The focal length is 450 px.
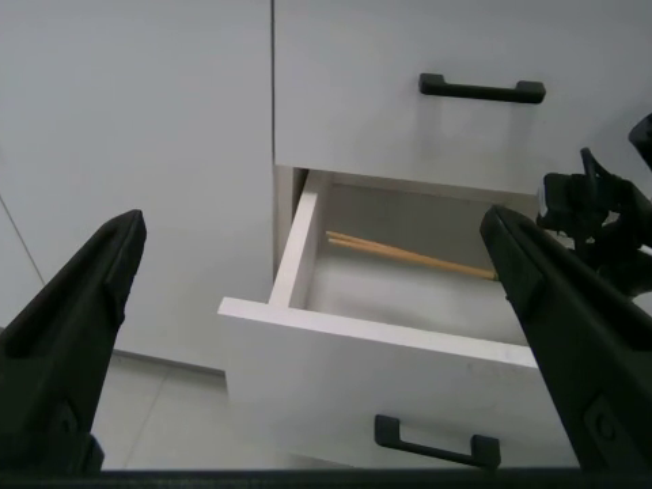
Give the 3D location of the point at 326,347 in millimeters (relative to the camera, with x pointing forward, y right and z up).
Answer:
(339, 0, -78)

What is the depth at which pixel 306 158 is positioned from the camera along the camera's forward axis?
1.542 feet

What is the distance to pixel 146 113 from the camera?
455mm

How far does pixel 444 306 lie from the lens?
1.901 ft

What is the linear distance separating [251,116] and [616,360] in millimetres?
411

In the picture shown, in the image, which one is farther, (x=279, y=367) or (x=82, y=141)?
(x=82, y=141)

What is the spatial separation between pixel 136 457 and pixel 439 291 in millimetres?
567

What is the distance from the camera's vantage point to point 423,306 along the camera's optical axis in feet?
1.892

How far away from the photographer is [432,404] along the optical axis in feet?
1.194

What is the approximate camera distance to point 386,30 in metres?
0.384

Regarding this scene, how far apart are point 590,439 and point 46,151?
58.0 centimetres

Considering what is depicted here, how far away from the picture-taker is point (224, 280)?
0.598m

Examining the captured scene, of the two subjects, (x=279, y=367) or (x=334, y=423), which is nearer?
(x=279, y=367)

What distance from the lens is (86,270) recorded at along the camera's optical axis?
0.318 feet

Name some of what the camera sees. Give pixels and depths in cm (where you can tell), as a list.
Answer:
- chopsticks (409, 256)
- drawer (258, 311): 33.7 cm

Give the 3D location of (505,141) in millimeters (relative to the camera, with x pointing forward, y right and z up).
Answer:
(437, 168, 97)

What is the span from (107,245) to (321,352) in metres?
0.257

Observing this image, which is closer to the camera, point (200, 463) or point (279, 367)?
point (279, 367)
